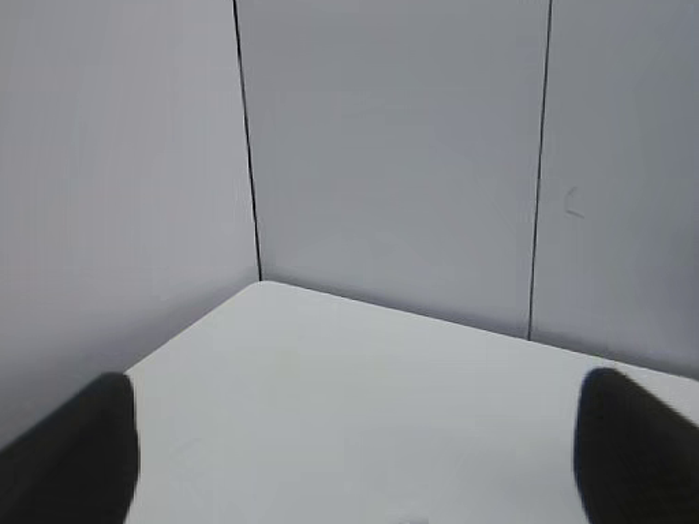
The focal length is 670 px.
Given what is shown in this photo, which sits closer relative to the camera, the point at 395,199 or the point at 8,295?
the point at 8,295

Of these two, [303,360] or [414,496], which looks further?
[303,360]

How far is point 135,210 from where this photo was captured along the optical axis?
0.770 meters

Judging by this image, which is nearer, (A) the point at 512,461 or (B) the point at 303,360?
(A) the point at 512,461

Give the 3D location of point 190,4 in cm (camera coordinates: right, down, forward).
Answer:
(-18.5, -29.9, 76.5)

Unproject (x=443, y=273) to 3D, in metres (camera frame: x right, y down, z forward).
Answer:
(0.113, 0.014, 0.815)

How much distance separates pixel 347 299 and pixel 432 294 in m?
0.125

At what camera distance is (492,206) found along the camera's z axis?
29.44 inches

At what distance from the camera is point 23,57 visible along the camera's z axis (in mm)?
628

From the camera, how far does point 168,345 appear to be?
810mm

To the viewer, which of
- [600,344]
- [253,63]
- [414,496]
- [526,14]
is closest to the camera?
[414,496]

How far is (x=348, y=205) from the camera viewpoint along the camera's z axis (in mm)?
844

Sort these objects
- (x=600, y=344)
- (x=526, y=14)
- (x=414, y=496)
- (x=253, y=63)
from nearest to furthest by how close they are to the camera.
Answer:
(x=414, y=496) → (x=526, y=14) → (x=600, y=344) → (x=253, y=63)

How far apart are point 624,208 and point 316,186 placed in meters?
0.369

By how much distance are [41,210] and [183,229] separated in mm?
183

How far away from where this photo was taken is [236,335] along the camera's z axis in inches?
32.65

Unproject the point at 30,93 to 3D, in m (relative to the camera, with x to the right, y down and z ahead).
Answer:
(-0.308, -0.163, 0.641)

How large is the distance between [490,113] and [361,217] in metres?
0.216

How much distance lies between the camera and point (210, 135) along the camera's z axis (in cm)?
83.4

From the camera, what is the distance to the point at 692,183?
0.637 metres

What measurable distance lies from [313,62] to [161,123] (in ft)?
0.634

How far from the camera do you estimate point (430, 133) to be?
2.469 ft

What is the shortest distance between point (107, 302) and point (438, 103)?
43.7cm
